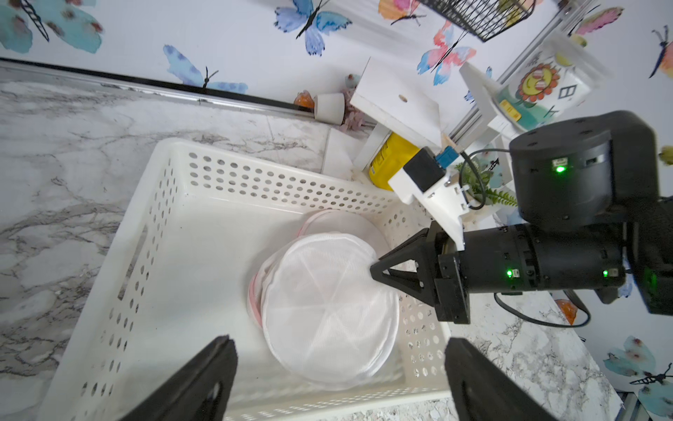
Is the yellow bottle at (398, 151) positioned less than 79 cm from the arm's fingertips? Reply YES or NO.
YES

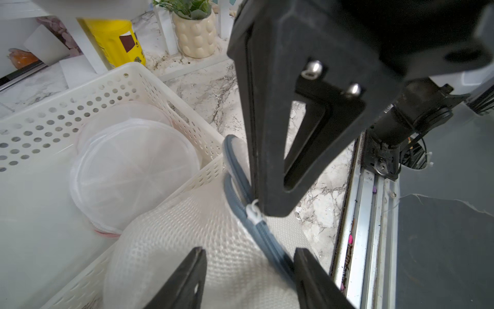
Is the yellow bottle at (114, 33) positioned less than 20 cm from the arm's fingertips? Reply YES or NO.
NO

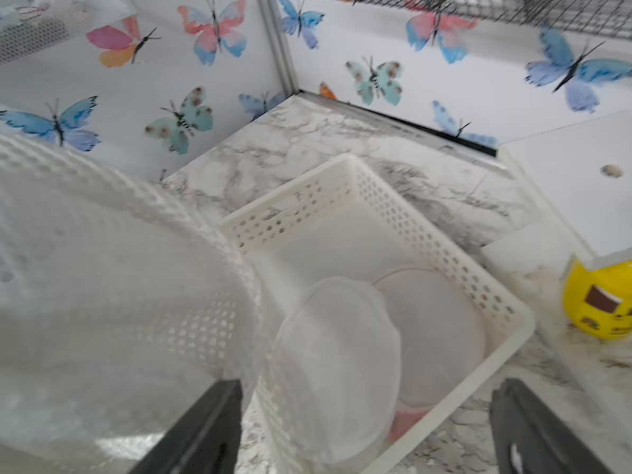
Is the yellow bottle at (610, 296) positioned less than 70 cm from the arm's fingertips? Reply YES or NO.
YES

